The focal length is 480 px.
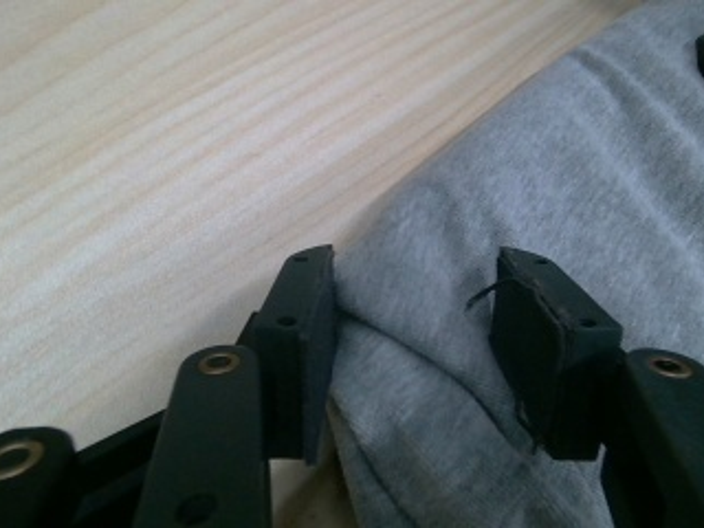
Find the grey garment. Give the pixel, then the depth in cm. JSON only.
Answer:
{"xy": [612, 221], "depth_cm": 11.3}

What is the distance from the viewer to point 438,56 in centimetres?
16.8

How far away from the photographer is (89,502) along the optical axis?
0.058 meters

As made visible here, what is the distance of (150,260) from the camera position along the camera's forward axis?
4.53 inches

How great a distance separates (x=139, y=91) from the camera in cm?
13.4

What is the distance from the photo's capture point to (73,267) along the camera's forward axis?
111mm

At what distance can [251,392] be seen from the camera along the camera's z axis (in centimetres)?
6.2

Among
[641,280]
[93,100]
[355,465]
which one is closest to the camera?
[355,465]

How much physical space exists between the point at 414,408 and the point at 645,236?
73 mm

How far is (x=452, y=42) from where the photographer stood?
17.3cm

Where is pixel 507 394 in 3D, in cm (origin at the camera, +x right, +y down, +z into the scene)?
(2.8, 2.4, 8.5)

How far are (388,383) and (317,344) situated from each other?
0.059 ft

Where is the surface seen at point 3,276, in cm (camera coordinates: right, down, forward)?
(-7.6, 0.3, 10.7)

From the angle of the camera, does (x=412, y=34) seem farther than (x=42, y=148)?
Yes

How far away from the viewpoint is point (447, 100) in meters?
0.160

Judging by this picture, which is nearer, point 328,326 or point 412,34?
point 328,326

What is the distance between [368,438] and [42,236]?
3.44 inches

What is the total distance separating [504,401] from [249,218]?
77 mm
